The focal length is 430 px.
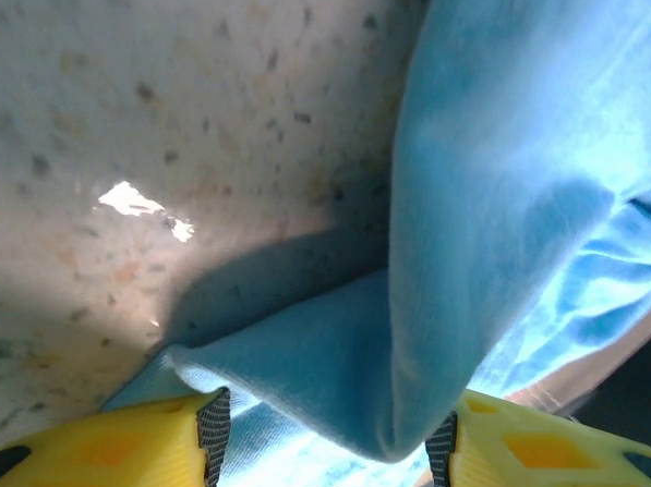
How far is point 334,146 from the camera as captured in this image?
0.065 metres

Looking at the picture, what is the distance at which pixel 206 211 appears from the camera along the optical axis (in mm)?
60

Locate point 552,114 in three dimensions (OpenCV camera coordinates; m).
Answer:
(0.044, -0.025, 0.084)

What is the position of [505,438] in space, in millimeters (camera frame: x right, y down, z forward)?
(28, 31, 67)

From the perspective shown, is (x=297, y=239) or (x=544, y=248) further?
(x=544, y=248)

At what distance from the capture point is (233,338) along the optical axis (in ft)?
0.251

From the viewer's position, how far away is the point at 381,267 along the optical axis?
0.311 feet

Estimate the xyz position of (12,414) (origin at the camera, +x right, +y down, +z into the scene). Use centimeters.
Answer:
(-4.9, 2.7, 6.4)

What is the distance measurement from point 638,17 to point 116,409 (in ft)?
0.399

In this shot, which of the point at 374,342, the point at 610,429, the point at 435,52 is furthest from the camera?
the point at 610,429

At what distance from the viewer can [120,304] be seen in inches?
2.43

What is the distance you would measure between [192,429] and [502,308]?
2.64 inches

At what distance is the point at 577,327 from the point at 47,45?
199 millimetres

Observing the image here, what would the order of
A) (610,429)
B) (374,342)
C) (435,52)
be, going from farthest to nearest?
(610,429) > (374,342) > (435,52)

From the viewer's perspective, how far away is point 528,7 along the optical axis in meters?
0.065

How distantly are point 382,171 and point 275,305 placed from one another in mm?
32

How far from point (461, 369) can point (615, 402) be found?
0.730 metres

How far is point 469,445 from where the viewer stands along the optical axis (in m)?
0.067

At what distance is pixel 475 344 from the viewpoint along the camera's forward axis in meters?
0.085

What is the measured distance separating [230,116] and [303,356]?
4.5 centimetres

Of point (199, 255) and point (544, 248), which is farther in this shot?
point (544, 248)

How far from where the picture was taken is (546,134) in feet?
0.281

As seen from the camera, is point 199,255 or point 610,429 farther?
point 610,429
